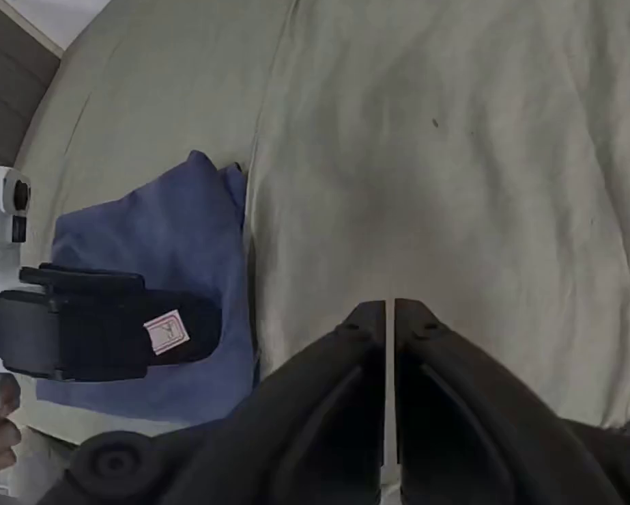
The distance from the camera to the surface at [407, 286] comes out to 19.7 cm.
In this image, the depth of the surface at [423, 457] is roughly 8.5 cm.
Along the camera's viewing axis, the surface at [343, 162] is 23.9 cm out.
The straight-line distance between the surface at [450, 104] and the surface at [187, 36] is 39.7 cm.
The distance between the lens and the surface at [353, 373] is 8.0 cm.
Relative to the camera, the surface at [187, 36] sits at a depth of 44.3 cm.
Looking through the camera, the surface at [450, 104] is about 20.7 cm away.
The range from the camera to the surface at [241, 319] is 23.1 cm.
